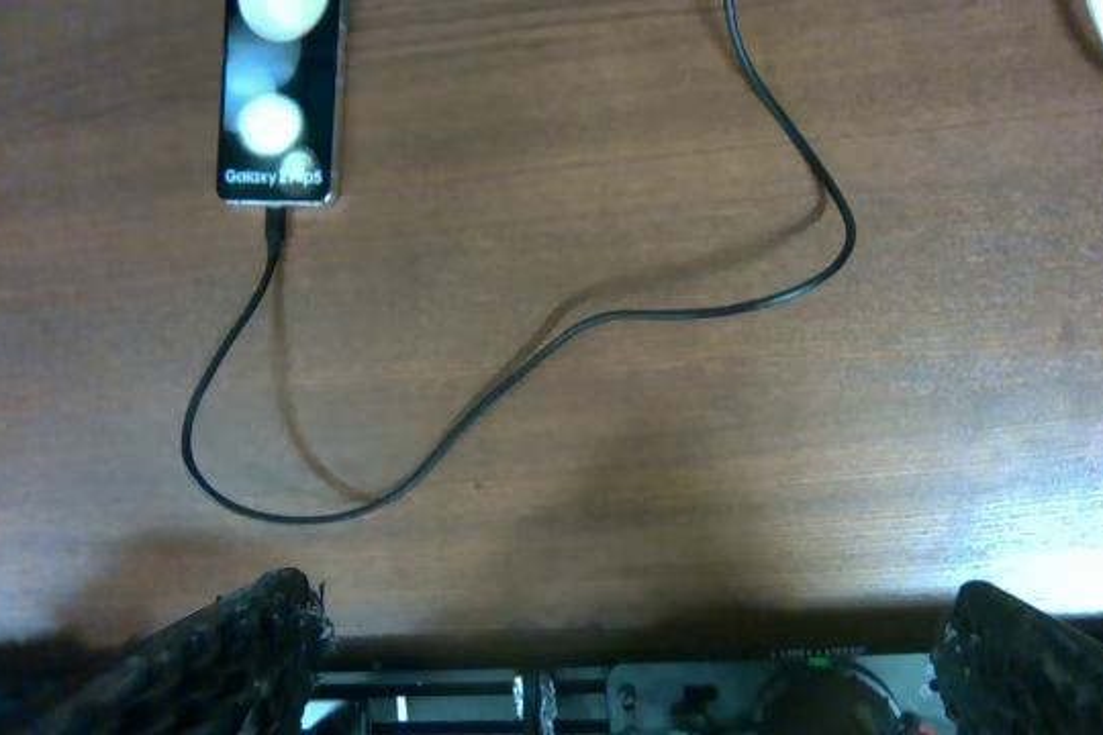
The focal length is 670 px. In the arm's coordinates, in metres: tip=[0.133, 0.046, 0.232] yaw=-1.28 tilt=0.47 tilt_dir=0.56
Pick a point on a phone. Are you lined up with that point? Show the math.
Phone: pixel (282, 64)
Spot straight below the gripper: (705, 444)
Offset right in the picture ≈ -0.232 m
Offset up in the picture ≈ 0.207 m
Picture right, in the arm's axes = (cos(yaw), sin(yaw)) = (cos(-1.28), sin(-1.28)) = (0.287, -0.958)
Picture up, in the arm's axes = (-sin(yaw), cos(yaw)) = (0.958, 0.287)
Move = offset right · picture right + offset up · picture up = -0.232 · (0.287, -0.958) + 0.207 · (0.958, 0.287) = (0.132, 0.282) m
New position = tip + move = (0.133, 0.046) + (0.132, 0.282) = (0.265, 0.328) m
Distance to move = √(0.132² + 0.282²) = 0.311 m
Lined up (within 0.02 m)? 0.311 ≥ 0.02, so no
